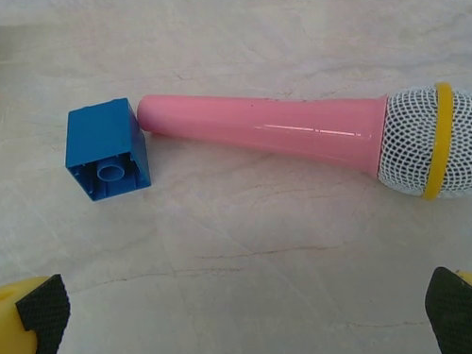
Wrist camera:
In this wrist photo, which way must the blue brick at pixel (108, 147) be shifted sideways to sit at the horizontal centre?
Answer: Right.
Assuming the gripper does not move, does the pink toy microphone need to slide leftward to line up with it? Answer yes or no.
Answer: Yes.
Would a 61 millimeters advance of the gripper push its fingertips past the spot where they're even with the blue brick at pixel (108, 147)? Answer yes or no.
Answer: No.
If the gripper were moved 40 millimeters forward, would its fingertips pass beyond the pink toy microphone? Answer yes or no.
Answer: No.
